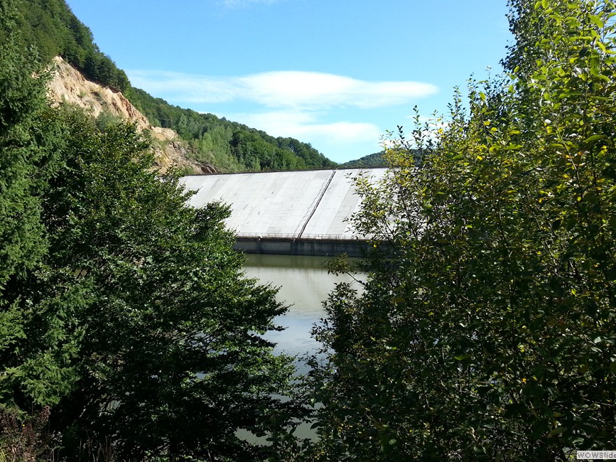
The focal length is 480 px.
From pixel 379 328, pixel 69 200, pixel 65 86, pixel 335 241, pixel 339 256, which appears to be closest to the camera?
pixel 379 328

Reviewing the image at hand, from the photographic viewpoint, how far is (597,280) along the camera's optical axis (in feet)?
9.07

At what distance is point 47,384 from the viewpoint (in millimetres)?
7365

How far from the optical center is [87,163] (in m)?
10.2

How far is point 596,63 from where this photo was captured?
239 centimetres

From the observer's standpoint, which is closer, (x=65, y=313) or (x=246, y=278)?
(x=65, y=313)

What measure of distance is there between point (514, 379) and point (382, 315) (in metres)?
1.70

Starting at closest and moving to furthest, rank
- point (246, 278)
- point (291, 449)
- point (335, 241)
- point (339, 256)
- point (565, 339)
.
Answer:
point (565, 339) < point (291, 449) < point (339, 256) < point (246, 278) < point (335, 241)

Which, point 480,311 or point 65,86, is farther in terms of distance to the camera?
point 65,86

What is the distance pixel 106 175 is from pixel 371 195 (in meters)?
6.51

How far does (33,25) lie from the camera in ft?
221

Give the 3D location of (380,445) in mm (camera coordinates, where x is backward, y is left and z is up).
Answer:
(-3244, -488, -1444)

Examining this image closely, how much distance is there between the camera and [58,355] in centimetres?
774

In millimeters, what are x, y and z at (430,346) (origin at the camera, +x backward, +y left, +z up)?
(-3603, -913, -863)

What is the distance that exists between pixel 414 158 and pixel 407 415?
3879mm

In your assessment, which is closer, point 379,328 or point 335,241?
point 379,328

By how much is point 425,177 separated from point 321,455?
9.58ft

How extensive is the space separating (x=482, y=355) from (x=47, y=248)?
8.01m

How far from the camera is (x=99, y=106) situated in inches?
2685

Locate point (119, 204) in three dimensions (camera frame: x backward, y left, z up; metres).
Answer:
(-9.92, 3.91, 0.55)

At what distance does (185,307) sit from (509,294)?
23.1 feet

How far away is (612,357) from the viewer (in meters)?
2.51

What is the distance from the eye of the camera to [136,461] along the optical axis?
7738 millimetres
